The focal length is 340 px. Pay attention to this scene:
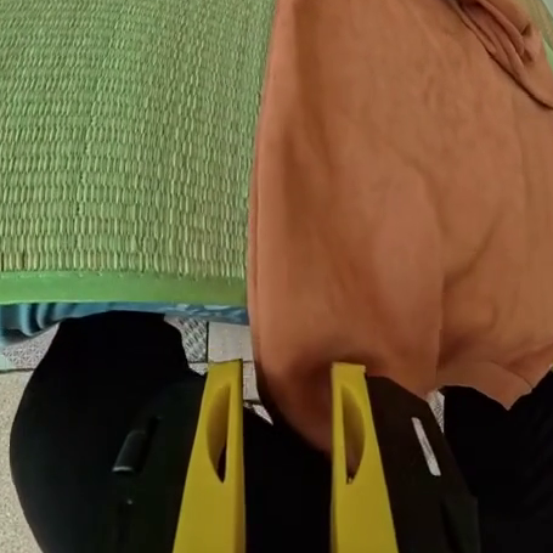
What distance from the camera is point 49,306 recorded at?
205 millimetres

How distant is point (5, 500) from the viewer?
605mm

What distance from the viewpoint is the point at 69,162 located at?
0.193 m

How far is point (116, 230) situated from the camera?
199 mm

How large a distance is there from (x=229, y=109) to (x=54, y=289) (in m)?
0.175

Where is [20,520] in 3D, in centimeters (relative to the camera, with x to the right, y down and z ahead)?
(-72.9, 59.7, 60.6)

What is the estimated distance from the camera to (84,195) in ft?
0.637

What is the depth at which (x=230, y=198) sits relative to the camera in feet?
0.794

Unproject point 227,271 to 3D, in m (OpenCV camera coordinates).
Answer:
(-0.033, -0.004, 0.233)

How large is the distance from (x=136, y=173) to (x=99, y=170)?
0.024 meters

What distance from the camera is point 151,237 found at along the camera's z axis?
0.209 metres

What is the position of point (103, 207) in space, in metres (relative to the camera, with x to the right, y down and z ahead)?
(-0.104, -0.047, 0.198)

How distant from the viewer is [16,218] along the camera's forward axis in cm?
17.5

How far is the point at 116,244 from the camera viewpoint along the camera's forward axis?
0.649 ft

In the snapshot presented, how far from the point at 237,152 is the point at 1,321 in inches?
8.12
